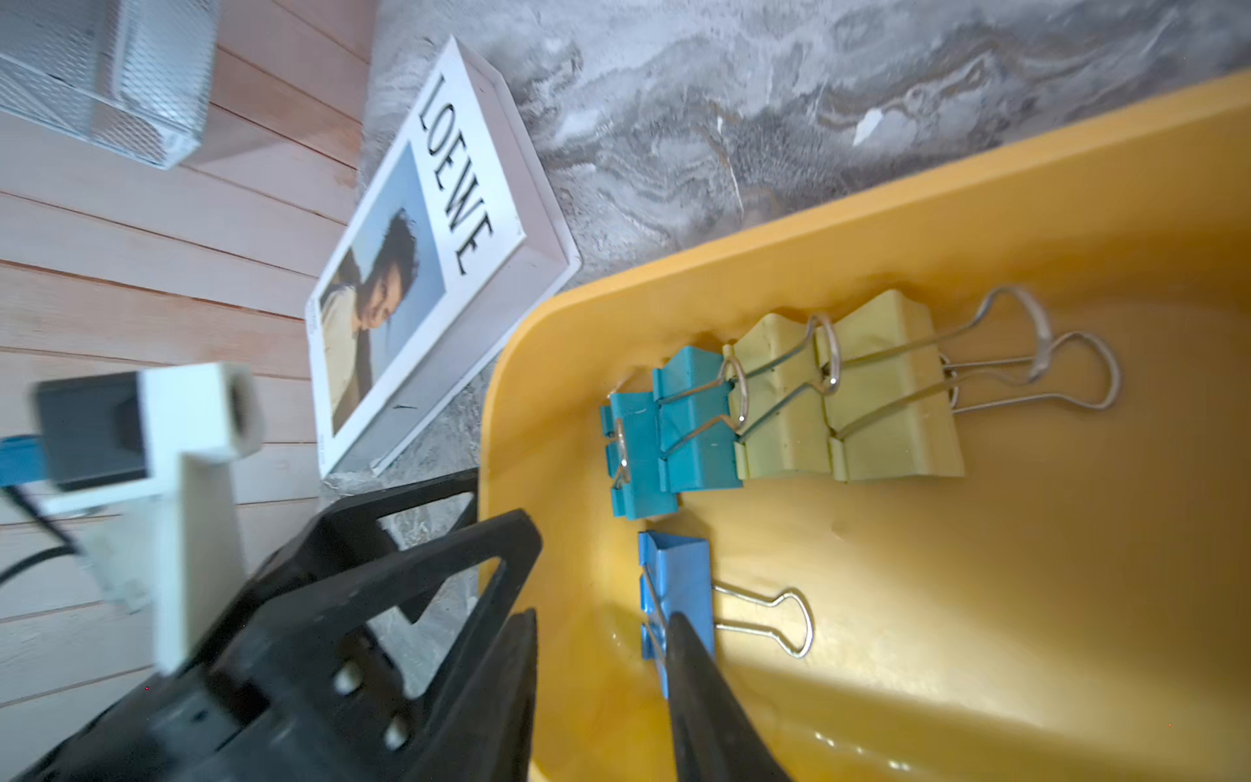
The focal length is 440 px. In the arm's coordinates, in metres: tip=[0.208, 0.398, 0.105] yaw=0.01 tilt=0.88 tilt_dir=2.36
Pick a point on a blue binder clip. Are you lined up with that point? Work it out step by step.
Blue binder clip: pixel (676, 576)
Spot straight below the gripper: (764, 553)
Error right in the picture ≈ -0.027 m
Error up in the picture ≈ -0.009 m
Picture right, in the arm's axes = (cos(yaw), sin(yaw)) = (cos(0.01), sin(0.01)) = (1.000, 0.010)
Picture up, in the arm's axes = (-sin(yaw), cos(yaw)) = (-0.010, 1.000)
Move = error right × picture right + error up × picture up = -0.027 × (1.000, 0.010) + (-0.009) × (-0.010, 1.000) = (-0.027, -0.009) m
New position = tip + move = (0.208, 0.398) + (-0.027, -0.009) = (0.181, 0.389) m
Distance to move = √((-0.027)² + (-0.009)²) = 0.028 m
Lined up (within 0.02 m)? 0.028 ≥ 0.02, so no
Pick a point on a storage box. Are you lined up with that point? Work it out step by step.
Storage box: pixel (949, 202)
Spot straight below the gripper: (764, 553)
Error right in the picture ≈ 0.064 m
Error up in the picture ≈ 0.087 m
Picture right, in the arm's axes = (cos(yaw), sin(yaw)) = (cos(0.01), sin(0.01)) = (1.000, 0.010)
Picture up, in the arm's axes = (-sin(yaw), cos(yaw)) = (-0.010, 1.000)
Move = error right × picture right + error up × picture up = 0.064 × (1.000, 0.010) + 0.087 × (-0.010, 1.000) = (0.063, 0.088) m
New position = tip + move = (0.208, 0.398) + (0.063, 0.088) = (0.271, 0.486) m
Distance to move = √(0.063² + 0.088²) = 0.108 m
Lined up (within 0.02 m)? 0.108 ≥ 0.02, so no
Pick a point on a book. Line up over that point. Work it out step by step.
Book: pixel (419, 270)
Spot straight below the gripper: (764, 553)
Error right in the picture ≈ -0.196 m
Error up in the picture ≈ 0.138 m
Picture right, in the arm's axes = (cos(yaw), sin(yaw)) = (cos(0.01), sin(0.01)) = (1.000, 0.010)
Picture up, in the arm's axes = (-sin(yaw), cos(yaw)) = (-0.010, 1.000)
Move = error right × picture right + error up × picture up = -0.196 × (1.000, 0.010) + 0.138 × (-0.010, 1.000) = (-0.197, 0.136) m
New position = tip + move = (0.208, 0.398) + (-0.197, 0.136) = (0.011, 0.534) m
Distance to move = √((-0.197)² + 0.136²) = 0.239 m
Lined up already (within 0.02 m)? 0.239 ≥ 0.02, so no
